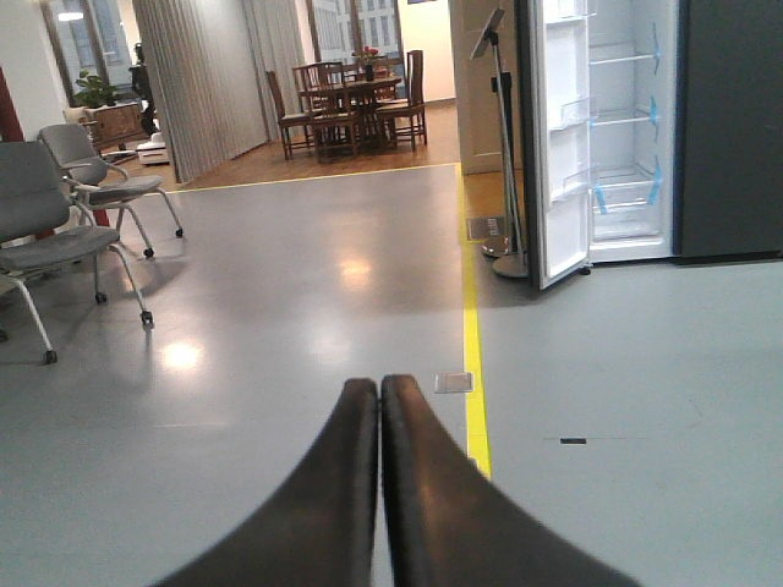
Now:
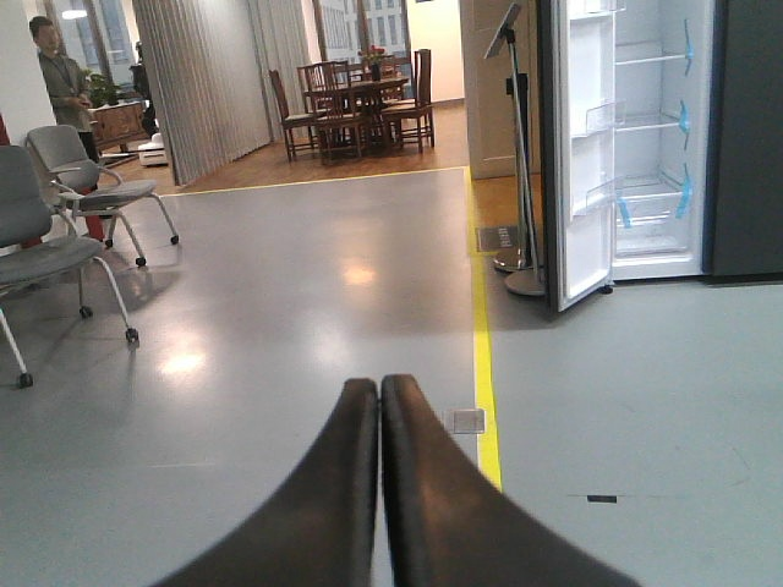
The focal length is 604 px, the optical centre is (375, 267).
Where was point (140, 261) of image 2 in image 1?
[148, 252]
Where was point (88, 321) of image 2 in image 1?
[103, 305]
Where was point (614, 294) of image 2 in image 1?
[592, 274]
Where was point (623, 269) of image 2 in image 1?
[600, 252]
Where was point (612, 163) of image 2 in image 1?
[588, 154]
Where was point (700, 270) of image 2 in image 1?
[671, 253]
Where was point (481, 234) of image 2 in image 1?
[471, 224]
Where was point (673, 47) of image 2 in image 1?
[644, 47]
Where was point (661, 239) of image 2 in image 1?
[634, 224]
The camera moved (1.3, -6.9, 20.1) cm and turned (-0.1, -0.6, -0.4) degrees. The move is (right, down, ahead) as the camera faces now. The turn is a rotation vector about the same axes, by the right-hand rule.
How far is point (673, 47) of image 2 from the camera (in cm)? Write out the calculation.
Same point in image 1: (644, 47)
Lens distortion: small
With the camera's turn undone = (644, 47) rotated by (0.1, 0.6, 0.4) degrees = (653, 47)
Parallax in x = 653 - 673 = -20 px
Pixels from centre = 653 - 375 = 278 px
Depth = (focal length * move right - pixels from centre * move ahead) / parallax = (604 * 1.3 - 278 * 20.1) / (-20) = (785.2 - 5587.8) / (-20) = -4802.6 / (-20) = 240.1 cm
